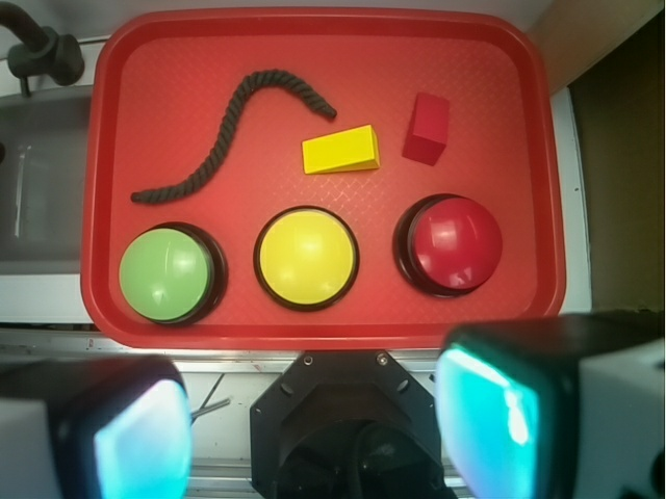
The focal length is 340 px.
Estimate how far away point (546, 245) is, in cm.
29.9
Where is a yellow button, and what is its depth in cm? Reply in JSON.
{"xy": [307, 256], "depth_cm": 26.3}
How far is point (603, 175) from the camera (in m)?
0.295
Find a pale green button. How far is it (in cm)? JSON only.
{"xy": [168, 273], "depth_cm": 25.9}
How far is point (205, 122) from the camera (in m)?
0.314
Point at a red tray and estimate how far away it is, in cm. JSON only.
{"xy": [156, 125], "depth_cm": 31.4}
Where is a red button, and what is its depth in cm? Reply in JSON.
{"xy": [454, 242], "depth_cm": 26.7}
